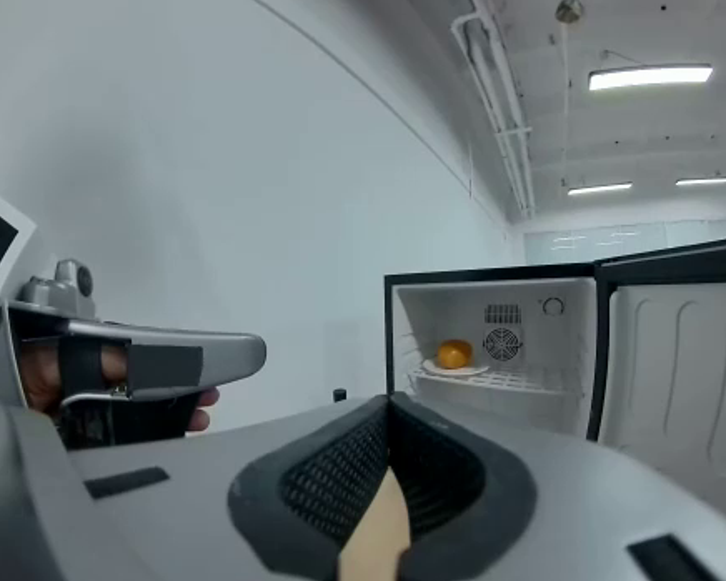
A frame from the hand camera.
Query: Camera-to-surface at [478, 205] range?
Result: The surface at [478, 205] sits about 2.33 meters away.
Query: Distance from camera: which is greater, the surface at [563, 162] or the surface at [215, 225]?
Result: My answer is the surface at [563, 162].
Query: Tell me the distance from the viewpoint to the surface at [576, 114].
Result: I'd say 2.09 meters.
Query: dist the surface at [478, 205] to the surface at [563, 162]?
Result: About 2.70 meters.
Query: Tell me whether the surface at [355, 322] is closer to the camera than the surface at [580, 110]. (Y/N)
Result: Y
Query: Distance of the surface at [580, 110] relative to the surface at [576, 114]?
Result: I'd say 0.08 meters.
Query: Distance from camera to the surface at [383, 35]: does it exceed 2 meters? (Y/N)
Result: N
